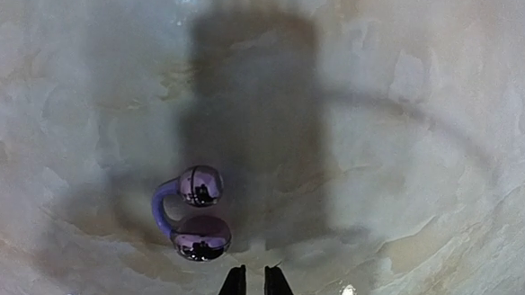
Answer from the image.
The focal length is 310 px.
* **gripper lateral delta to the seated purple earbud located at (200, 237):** left by 1.7 cm
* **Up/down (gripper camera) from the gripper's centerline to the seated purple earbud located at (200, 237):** up
